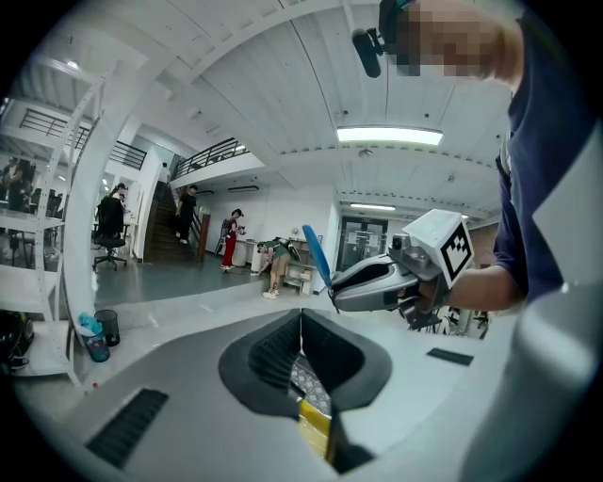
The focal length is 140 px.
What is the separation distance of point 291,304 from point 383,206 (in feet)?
10.382

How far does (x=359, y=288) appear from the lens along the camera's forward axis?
0.526 feet

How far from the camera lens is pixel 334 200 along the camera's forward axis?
3740 mm

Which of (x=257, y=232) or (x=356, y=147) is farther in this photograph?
(x=257, y=232)

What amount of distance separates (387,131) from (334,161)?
1.270m

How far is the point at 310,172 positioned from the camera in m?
3.085

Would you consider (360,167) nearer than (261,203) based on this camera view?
Yes

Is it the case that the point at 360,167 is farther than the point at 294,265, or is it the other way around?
the point at 294,265

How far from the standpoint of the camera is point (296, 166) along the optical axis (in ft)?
9.445

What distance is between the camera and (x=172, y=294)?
1.346 metres

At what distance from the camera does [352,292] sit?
159 millimetres

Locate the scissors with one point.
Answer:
(317, 257)

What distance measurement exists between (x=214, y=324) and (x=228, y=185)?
169.08 inches

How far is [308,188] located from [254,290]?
2.750 metres

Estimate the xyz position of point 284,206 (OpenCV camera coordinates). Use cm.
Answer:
(-45.3, -89.8, 375.6)

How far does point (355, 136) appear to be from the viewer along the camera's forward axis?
132.7 cm

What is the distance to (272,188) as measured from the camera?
3.949m

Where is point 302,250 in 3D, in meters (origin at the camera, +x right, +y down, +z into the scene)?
(0.048, 0.265, 3.407)
